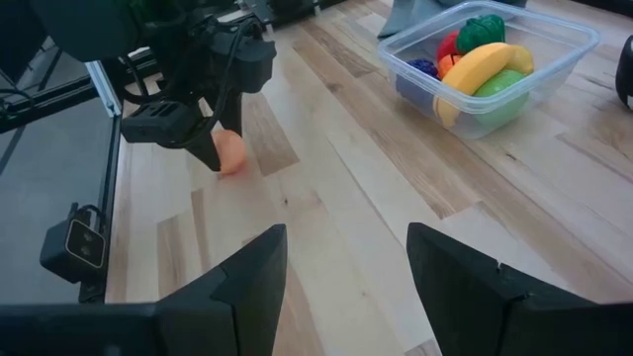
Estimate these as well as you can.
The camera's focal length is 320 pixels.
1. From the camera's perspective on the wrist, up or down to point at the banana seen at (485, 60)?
Up
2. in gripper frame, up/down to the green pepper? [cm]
Up by 8.5 centimetres
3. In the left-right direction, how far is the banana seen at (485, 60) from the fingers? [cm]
Right by 15.6 centimetres
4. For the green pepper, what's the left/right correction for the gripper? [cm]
Right by 16.3 centimetres
